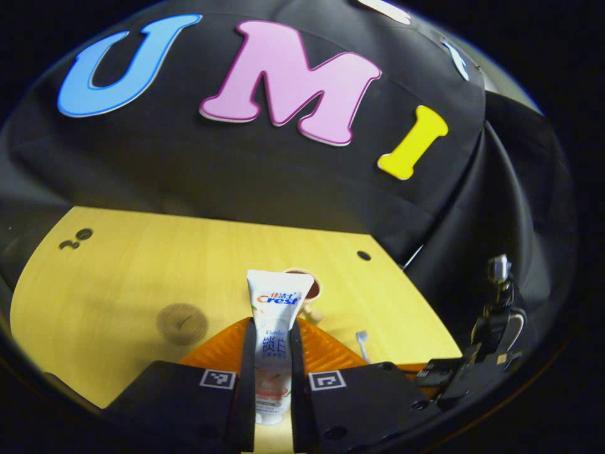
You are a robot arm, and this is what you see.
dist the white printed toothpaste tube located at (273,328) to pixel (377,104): 56 centimeters
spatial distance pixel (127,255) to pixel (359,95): 70 centimeters
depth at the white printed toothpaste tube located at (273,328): 12 centimeters
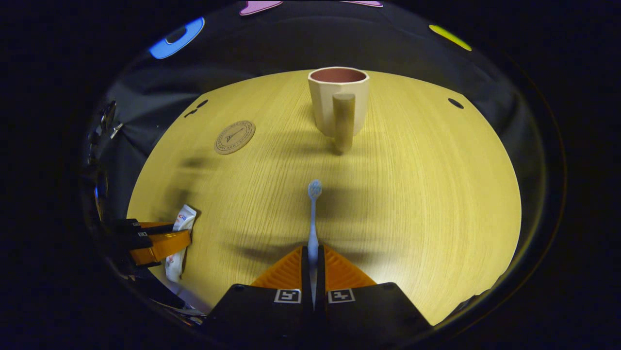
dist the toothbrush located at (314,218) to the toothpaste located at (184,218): 19 centimeters
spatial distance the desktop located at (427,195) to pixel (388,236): 8 centimeters
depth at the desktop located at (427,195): 16 centimeters
